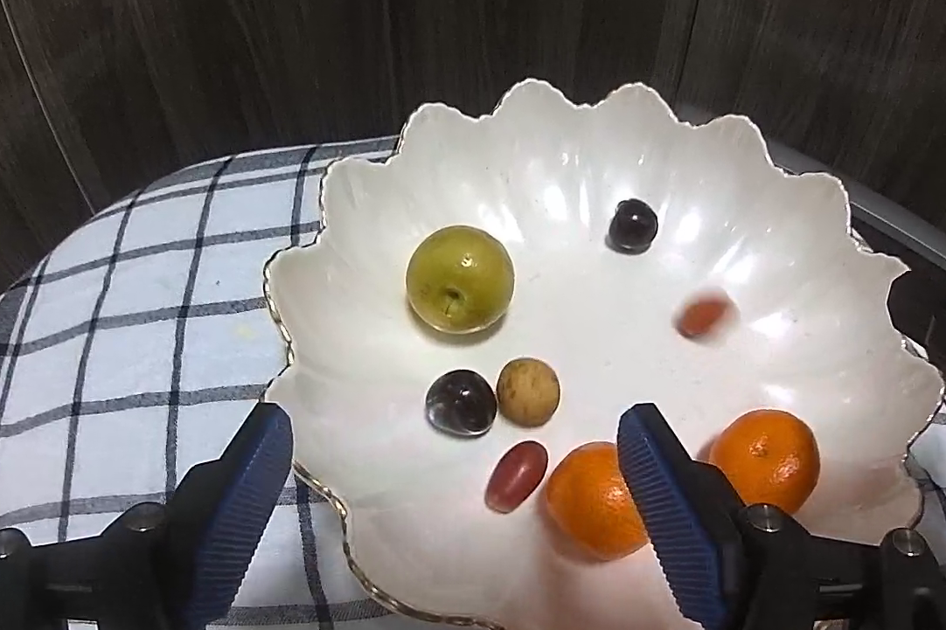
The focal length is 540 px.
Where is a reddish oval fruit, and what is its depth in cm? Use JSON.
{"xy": [521, 470], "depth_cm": 19.0}
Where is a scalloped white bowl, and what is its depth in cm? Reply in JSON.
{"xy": [540, 170], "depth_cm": 28.8}
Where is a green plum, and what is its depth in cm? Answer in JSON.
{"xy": [458, 269], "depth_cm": 22.3}
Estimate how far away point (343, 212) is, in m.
0.235
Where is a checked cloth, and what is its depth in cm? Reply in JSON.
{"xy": [118, 368], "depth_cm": 23.8}
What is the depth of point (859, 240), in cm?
21.3
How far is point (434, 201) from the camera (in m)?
0.270
